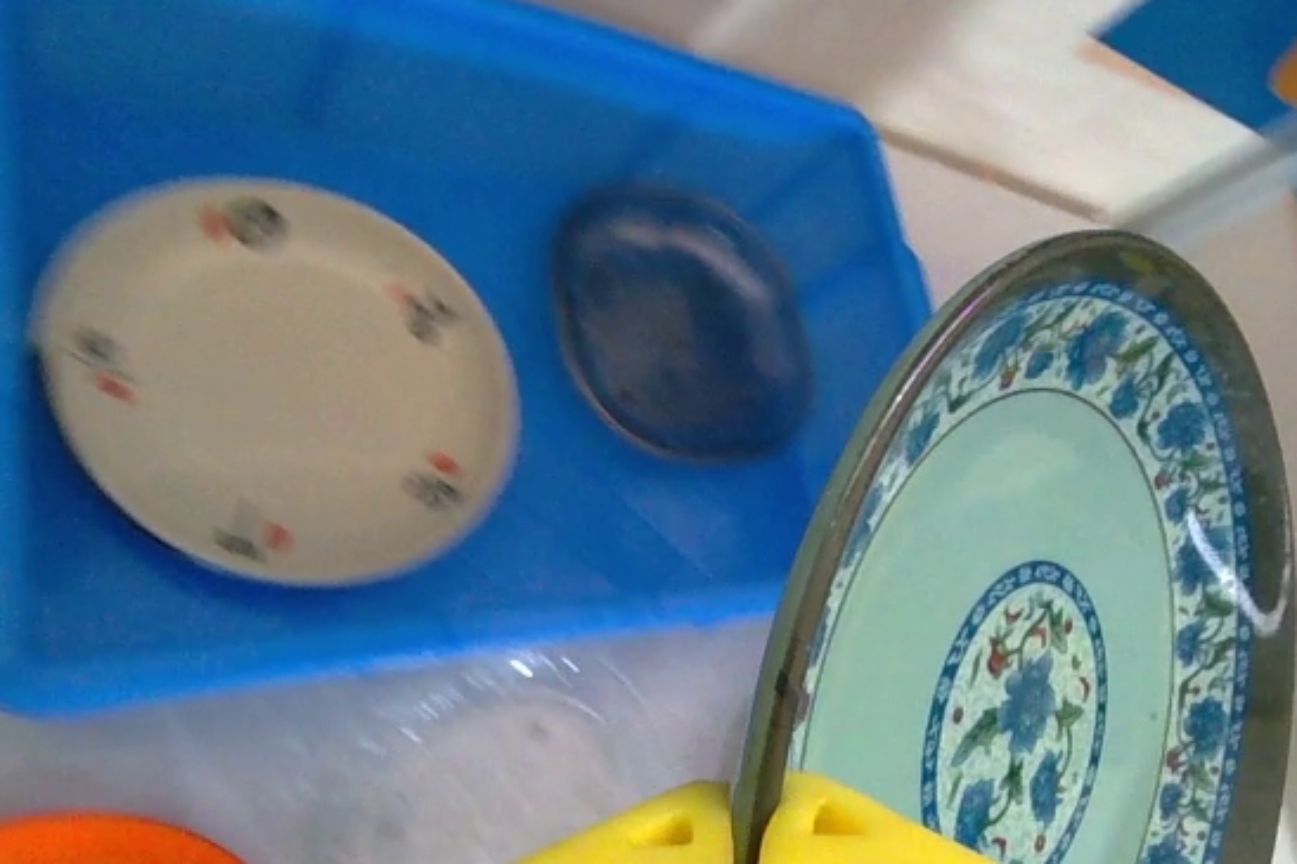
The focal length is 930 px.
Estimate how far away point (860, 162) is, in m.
0.462
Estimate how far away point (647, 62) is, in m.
0.383
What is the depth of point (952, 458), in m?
0.127
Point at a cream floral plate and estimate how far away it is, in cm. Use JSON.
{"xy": [270, 379], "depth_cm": 33.3}
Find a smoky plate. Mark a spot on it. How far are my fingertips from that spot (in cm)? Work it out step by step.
Where the fingertips would meet: at (748, 830), depth ≈ 9.4 cm
Smoky plate: at (680, 323), depth ≈ 46.2 cm
Forward = object depth - fingertip depth = 46.2 - 9.4 = 36.8 cm
Right of the fingertips ≈ -2.7 cm
Down from the fingertips ≈ -11.5 cm
Total distance = √(forward² + right² + down²) = √(36.8² + (-2.7)² + (-11.5)²) = 38.6 cm
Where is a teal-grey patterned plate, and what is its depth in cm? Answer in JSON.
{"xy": [1040, 652], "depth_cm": 14.8}
